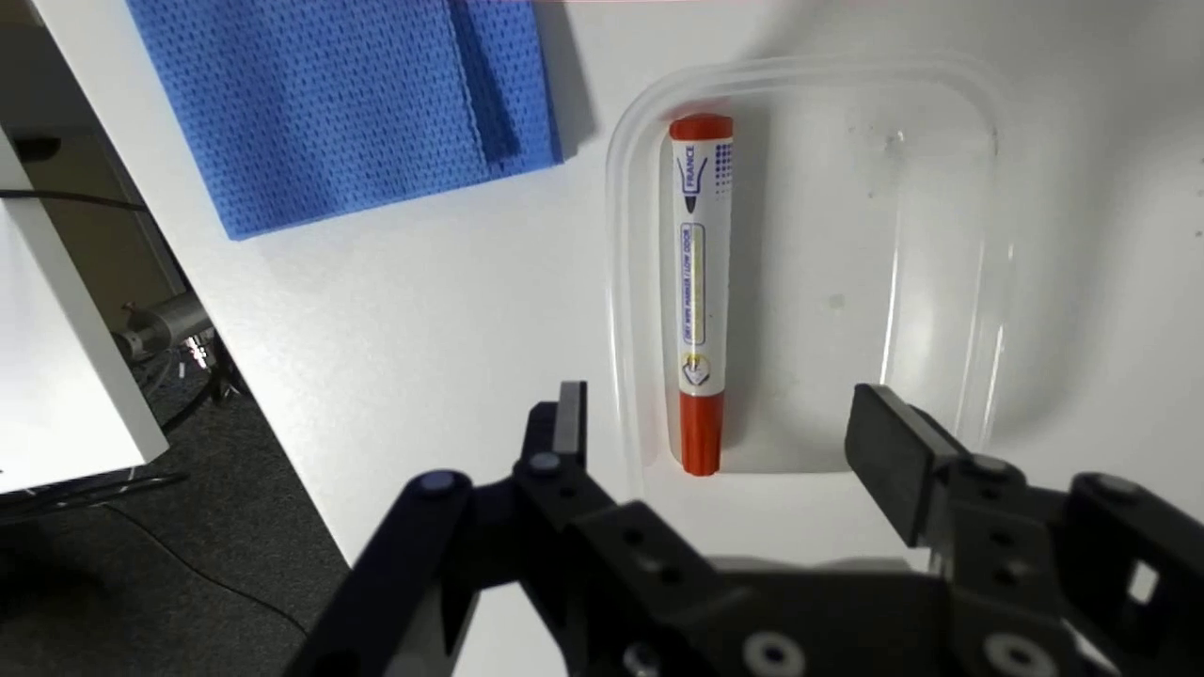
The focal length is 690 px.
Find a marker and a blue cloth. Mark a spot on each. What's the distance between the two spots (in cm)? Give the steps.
Marker: at (700, 133), depth ≈ 22.0 cm
Blue cloth: at (357, 104), depth ≈ 23.9 cm
Difference across the image ≈ 11.7 cm
Depth difference = 23.9 - 22.0 = 1.9 cm
Total distance = √(difference across the image² + depth difference²) = √(11.7² + 1.9²) = 11.9 cm
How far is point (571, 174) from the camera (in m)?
0.250
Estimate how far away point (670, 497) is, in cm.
29.7
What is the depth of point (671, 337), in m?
0.269
